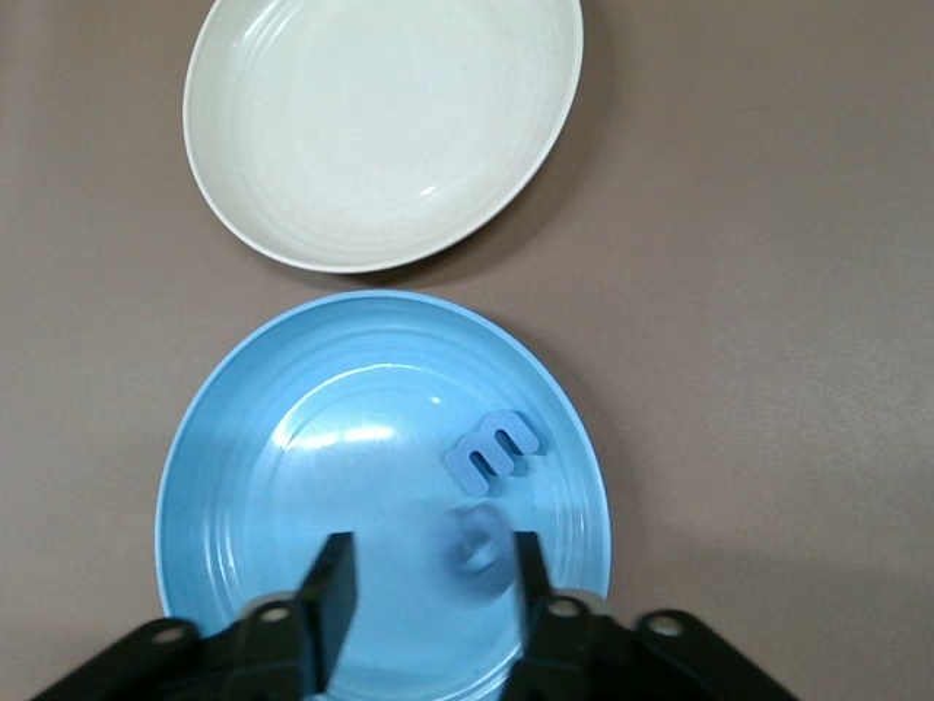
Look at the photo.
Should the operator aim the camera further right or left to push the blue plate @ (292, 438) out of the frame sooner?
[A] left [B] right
B

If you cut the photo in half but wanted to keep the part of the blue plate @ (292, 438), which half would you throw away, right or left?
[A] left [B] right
B

